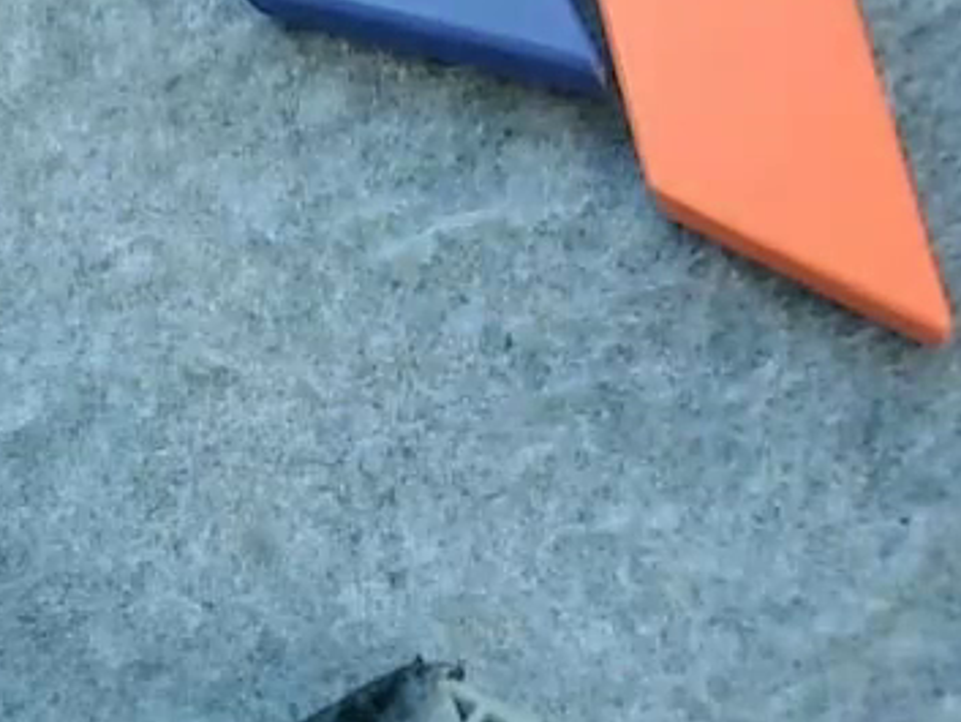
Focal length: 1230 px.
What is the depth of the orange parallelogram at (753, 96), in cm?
12.4
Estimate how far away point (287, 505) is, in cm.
14.8
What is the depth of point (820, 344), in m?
0.132
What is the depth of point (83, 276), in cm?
15.9
